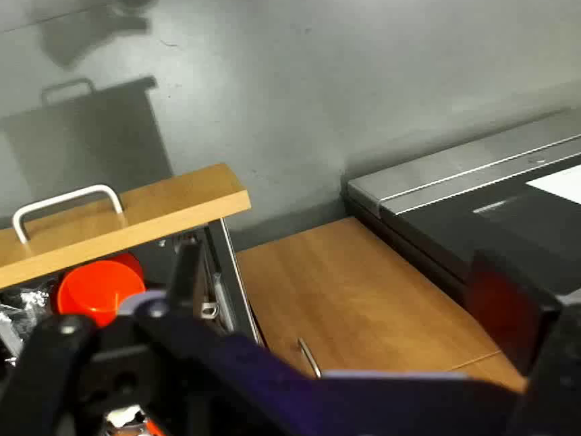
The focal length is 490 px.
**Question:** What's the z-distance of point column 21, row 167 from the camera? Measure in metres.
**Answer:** I'd estimate 1.154m.

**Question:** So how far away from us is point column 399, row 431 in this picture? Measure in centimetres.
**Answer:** Somewhere near 8.0cm.

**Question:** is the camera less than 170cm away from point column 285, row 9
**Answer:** yes

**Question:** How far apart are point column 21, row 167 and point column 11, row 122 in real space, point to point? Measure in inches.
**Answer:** Just about 4.3in.

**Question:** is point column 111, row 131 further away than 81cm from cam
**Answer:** yes

